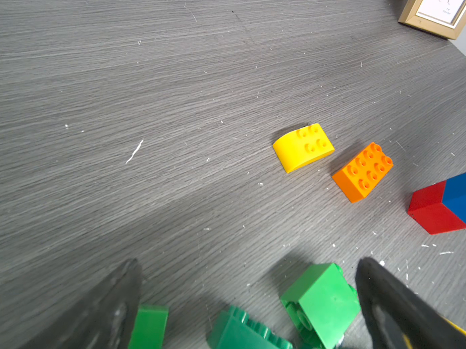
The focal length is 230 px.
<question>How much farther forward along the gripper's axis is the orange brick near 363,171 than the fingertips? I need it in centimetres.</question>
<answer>12.8 centimetres</answer>
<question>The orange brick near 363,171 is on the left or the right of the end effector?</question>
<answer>right</answer>
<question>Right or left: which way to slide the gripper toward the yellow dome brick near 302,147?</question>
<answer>right</answer>
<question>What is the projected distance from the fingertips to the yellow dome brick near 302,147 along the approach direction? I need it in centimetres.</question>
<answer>13.3 centimetres</answer>
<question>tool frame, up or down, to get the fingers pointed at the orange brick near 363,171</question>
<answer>down</answer>
